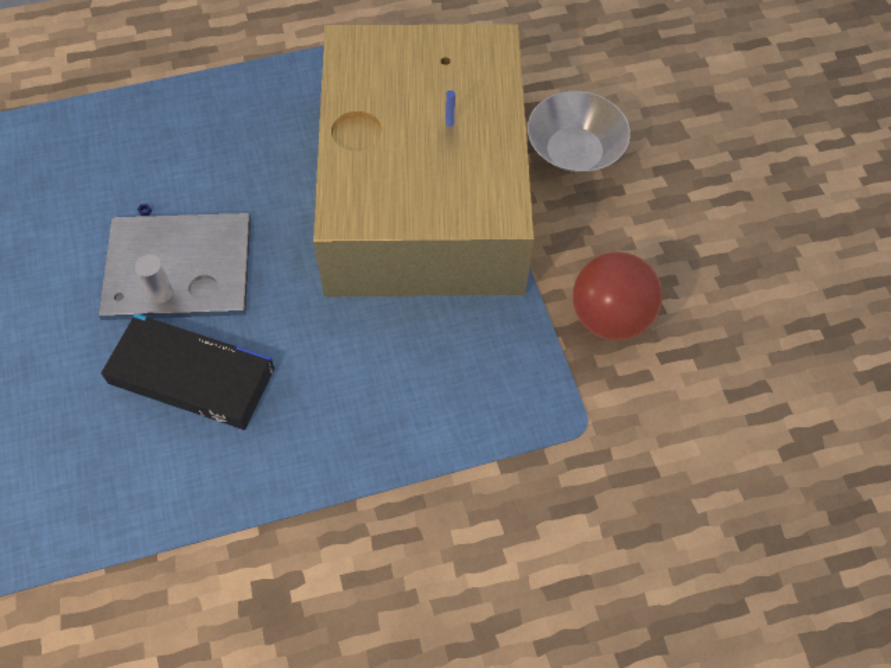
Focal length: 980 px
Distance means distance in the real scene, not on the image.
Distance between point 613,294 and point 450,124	182 mm
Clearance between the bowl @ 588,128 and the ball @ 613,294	86 mm
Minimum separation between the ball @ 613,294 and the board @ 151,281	252 mm
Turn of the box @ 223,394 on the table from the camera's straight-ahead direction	72 degrees
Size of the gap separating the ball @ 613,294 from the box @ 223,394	229 mm
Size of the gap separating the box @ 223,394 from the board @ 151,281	6 mm
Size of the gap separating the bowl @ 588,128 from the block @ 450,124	8 mm
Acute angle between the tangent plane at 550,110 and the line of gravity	36 degrees
